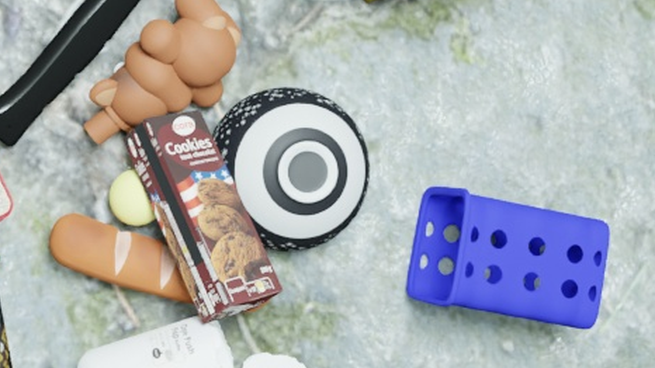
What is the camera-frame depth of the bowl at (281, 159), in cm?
92.1
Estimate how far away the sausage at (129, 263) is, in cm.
91.4
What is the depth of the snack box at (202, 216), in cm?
88.8
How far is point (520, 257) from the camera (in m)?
0.895
